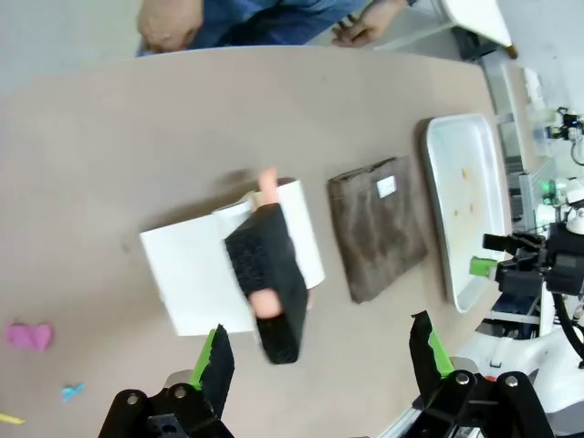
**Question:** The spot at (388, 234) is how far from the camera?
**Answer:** Approximately 17.4 inches.

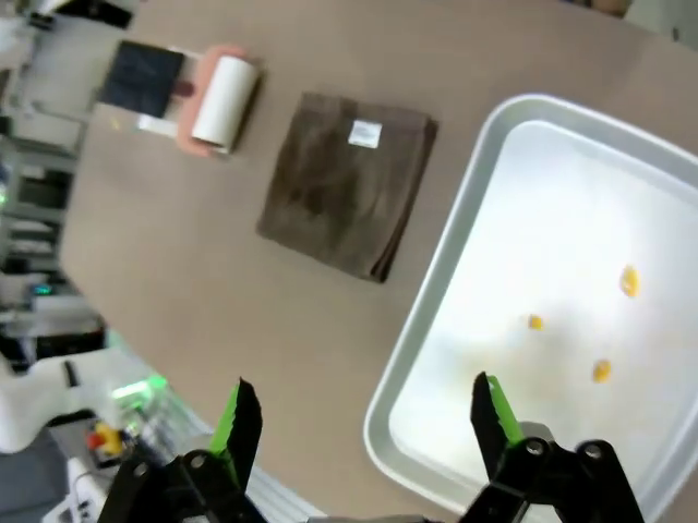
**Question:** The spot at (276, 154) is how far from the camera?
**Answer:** Approximately 17.1 inches.

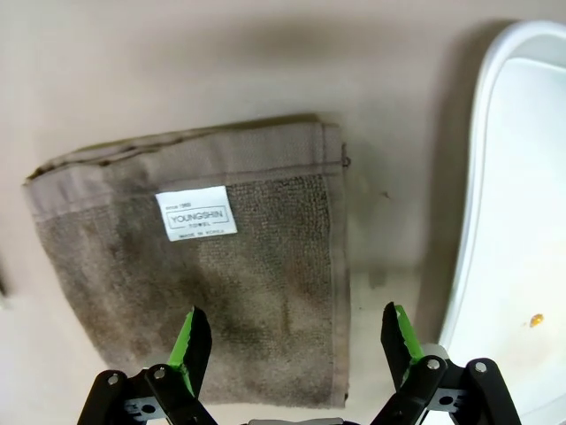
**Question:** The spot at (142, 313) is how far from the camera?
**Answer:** Approximately 6.1 inches.

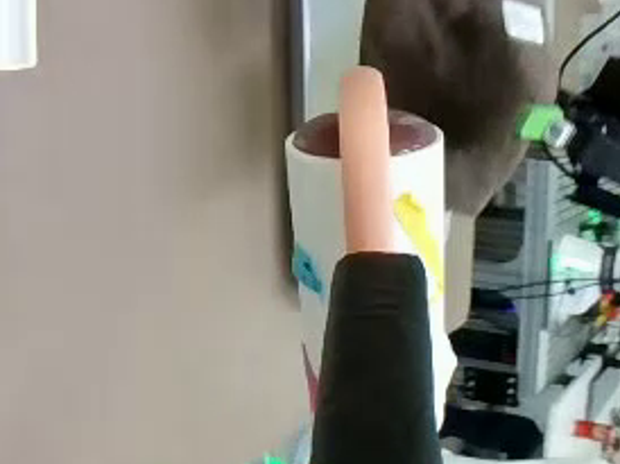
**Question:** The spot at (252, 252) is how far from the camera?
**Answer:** Approximately 25.7 inches.

